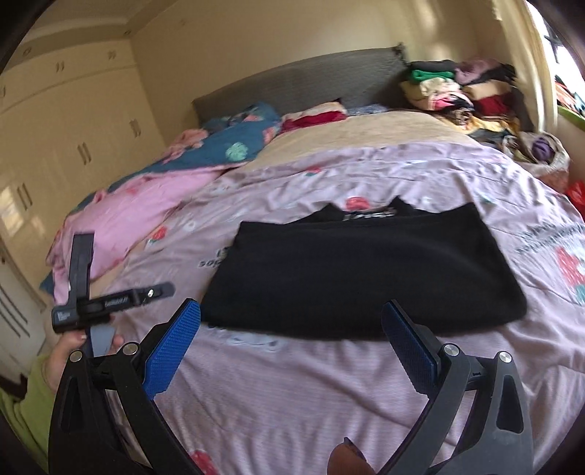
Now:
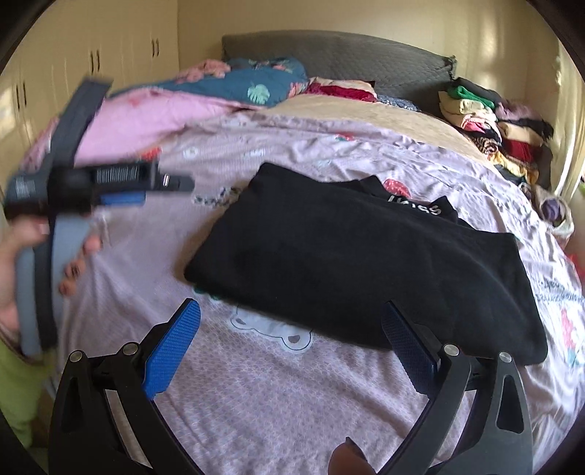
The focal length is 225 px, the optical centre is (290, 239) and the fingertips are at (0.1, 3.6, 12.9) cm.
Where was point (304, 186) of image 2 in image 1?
[272, 233]
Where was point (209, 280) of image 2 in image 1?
[214, 318]
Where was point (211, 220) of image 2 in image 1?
[213, 277]
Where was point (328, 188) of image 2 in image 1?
[290, 227]
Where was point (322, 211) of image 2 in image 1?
[286, 248]
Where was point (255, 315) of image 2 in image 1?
[247, 334]
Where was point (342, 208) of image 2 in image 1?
[299, 241]
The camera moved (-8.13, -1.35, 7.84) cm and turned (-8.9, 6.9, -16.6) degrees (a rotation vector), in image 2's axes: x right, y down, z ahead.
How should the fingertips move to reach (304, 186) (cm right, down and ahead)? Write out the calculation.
Same point in image 1: (272, 233)
Lens distortion: small
Without the rotation = (272, 233) rotated by (8.9, -6.9, 16.6) degrees = (252, 189)
Disparity in x = 252 - 304 = -52 px
Pixels from centre = 252 - 290 = -38 px
Depth = (focal length · move right - pixels from centre · move ahead) / disparity = (225 · (-8.13) - (-38) · 7.84) / (-52) = (-1829.25 - (-297.92)) / (-52) = -1531.33 / (-52) = 29.4 cm
Right of the camera ≈ 1.8 cm
Down from the camera ≈ -7.1 cm
Offset = (right, down, depth) - fingertips = (1.8, -7.1, 29.4) - (0.1, 3.6, 12.9) = (1.7, -10.7, 16.5) cm
Between the fingers? no
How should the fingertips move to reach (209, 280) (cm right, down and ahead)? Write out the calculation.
Same point in image 1: (214, 318)
Lens distortion: too large to triangulate
Estimated depth ≈ 19.5 cm
Right of the camera ≈ -7.5 cm
Down from the camera ≈ 3.8 cm
Offset = (right, down, depth) - fingertips = (-7.5, 3.8, 19.5) - (0.1, 3.6, 12.9) = (-7.6, 0.2, 6.6) cm
Between the fingers? no
